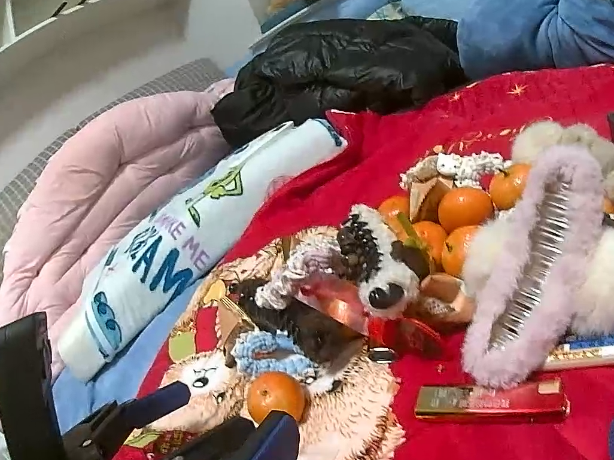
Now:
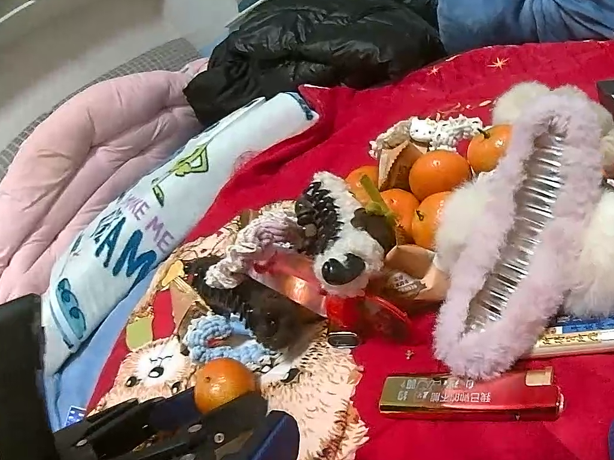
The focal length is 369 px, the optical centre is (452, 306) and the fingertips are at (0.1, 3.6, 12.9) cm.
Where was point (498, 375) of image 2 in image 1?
[515, 385]
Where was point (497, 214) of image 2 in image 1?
[515, 250]
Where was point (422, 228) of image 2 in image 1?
[451, 258]
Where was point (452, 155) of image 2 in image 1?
[476, 192]
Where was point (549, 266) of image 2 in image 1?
[558, 295]
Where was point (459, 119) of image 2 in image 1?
[482, 156]
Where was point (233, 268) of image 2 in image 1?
[283, 291]
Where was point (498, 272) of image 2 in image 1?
[516, 299]
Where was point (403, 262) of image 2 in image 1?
[435, 290]
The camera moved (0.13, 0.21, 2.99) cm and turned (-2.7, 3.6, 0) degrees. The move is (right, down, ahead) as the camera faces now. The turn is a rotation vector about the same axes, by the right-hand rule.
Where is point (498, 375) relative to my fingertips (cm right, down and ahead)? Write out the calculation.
Match in image 1: (515, 385)
Lens distortion: small
Corrected for the turn = (515, 385) rotated by (2.7, -3.6, 0) degrees = (491, 366)
Shift in y = 366 - 375 = -9 px, too small to triangulate
Estimated depth: about 14.1 cm
Right of the camera = (x - centre x) * depth / focal length = (498 - 452) * 14.1 / 369 = 1.8 cm
Down from the camera = (y - centre y) * depth / focal length = (375 - 306) * 14.1 / 369 = 2.6 cm
Offset = (right, down, depth) - fingertips = (1.8, 2.6, 14.1) - (0.1, 3.6, 12.9) = (1.7, -1.0, 1.2) cm
Between the fingers? maybe
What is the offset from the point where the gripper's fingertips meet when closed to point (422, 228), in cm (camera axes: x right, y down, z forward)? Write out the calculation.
Match in image 1: (451, 258)
Lens distortion: too large to triangulate
Estimated depth: about 20.3 cm
Right of the camera = (x - centre x) * depth / focal length = (422 - 452) * 20.3 / 369 = -1.7 cm
Down from the camera = (y - centre y) * depth / focal length = (228 - 306) * 20.3 / 369 = -4.3 cm
Offset = (right, down, depth) - fingertips = (-1.7, -4.3, 20.3) - (0.1, 3.6, 12.9) = (-1.8, -7.9, 7.4) cm
Between the fingers? no
